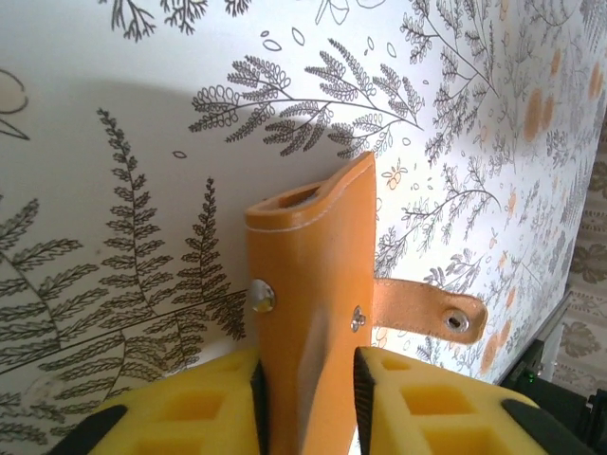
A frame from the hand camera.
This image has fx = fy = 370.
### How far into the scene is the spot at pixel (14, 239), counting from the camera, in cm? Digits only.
6.7

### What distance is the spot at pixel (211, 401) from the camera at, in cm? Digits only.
7.0

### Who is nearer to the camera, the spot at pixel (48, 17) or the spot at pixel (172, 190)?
spot at pixel (48, 17)

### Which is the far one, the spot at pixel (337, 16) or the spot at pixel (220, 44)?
spot at pixel (337, 16)

